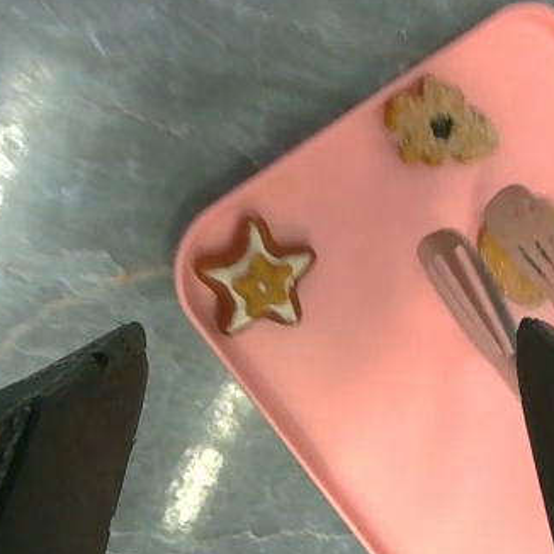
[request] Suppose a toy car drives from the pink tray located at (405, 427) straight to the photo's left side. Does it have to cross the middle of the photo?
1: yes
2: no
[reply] 1
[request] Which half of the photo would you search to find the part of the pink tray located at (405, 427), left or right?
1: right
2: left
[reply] 1
